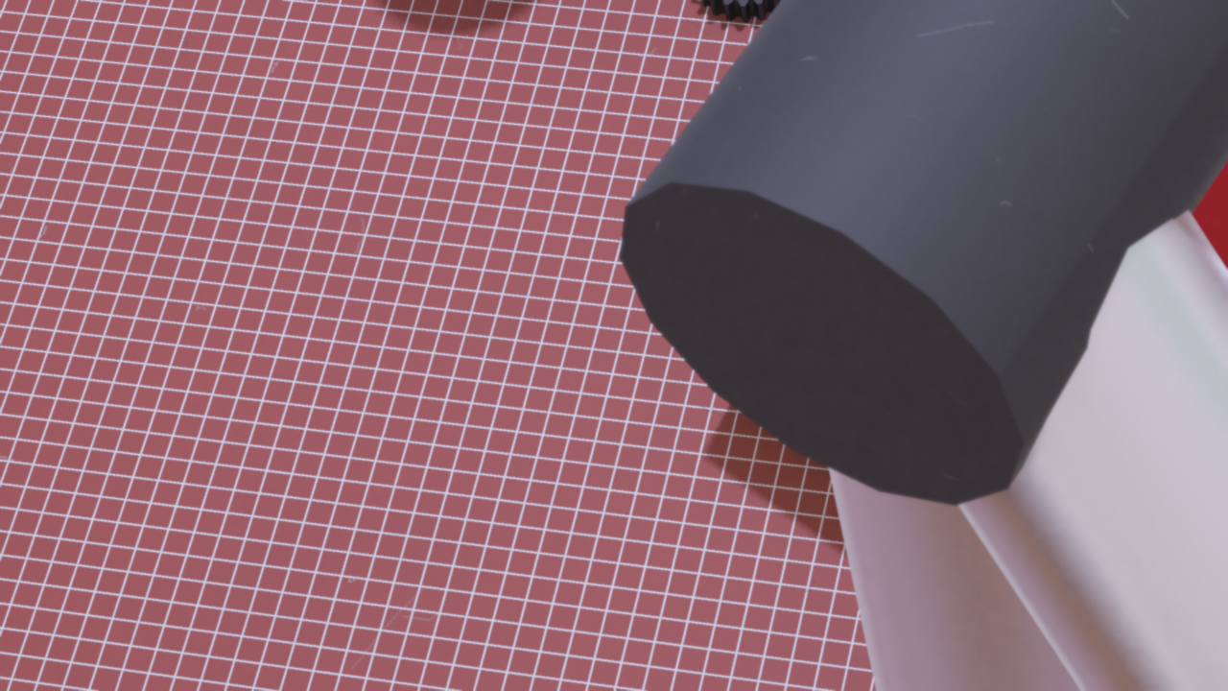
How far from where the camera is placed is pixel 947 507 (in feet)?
2.533

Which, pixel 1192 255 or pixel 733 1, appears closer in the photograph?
pixel 1192 255

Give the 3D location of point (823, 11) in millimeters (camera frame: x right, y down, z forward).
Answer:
(39, -62, 711)

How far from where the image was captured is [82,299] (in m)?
1.310

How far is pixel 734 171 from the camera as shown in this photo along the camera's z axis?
0.689 m

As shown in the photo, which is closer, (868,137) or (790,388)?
(868,137)

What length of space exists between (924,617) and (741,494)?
1.380 ft

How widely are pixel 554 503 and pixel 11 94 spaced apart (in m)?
0.273

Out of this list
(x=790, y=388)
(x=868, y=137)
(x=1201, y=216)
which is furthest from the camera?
(x=1201, y=216)

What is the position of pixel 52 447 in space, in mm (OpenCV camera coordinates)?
(-189, 34, 1277)

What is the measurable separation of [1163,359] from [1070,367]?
0.020 meters

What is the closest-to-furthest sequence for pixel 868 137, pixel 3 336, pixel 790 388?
pixel 868 137 → pixel 790 388 → pixel 3 336

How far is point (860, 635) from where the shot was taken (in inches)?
47.16

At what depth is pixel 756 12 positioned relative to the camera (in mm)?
1339

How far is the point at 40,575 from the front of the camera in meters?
1.249

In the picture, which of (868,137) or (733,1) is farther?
(733,1)

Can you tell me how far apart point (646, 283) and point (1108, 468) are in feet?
0.315

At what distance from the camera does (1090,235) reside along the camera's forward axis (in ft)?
2.283

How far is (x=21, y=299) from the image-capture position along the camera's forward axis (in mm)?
1313

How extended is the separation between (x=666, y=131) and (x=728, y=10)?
5.2 centimetres

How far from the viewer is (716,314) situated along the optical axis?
727 mm

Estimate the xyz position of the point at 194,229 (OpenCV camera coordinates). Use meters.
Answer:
(-0.146, -0.040, 1.321)
